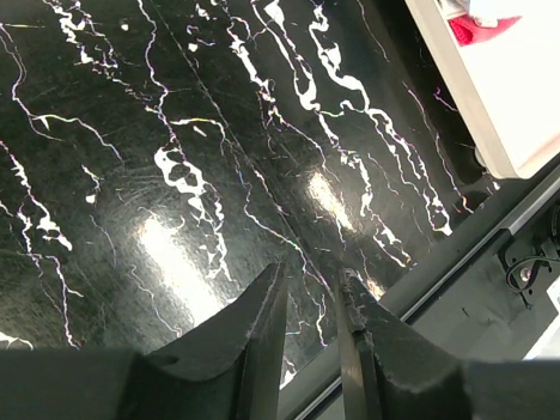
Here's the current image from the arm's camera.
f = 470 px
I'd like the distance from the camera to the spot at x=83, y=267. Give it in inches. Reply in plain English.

From the viewpoint of this photo, the spot at x=83, y=267 is 12.6 in away.

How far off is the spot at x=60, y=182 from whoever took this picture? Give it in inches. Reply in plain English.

The camera sees the spot at x=60, y=182 at a depth of 12.6 in.

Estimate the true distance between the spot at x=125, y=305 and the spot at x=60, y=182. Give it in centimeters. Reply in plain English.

From the spot at x=125, y=305 to the spot at x=60, y=182 it is 9.3 cm.

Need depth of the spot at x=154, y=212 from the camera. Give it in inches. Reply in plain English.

The camera is separated from the spot at x=154, y=212 by 13.4 in.

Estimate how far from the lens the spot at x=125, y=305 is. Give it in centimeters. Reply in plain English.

The distance from the camera to the spot at x=125, y=305 is 32.8 cm.

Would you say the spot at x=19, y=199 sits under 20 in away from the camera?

yes

